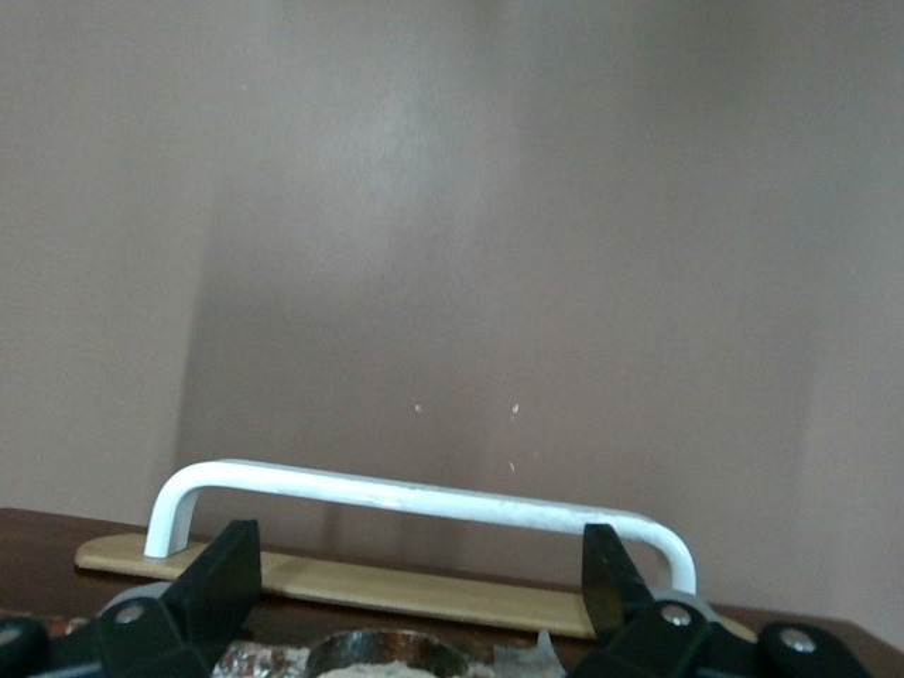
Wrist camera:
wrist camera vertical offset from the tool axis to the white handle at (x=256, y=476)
up: 2.2 centimetres

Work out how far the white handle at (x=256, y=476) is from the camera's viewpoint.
16.7 centimetres

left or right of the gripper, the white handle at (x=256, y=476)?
left

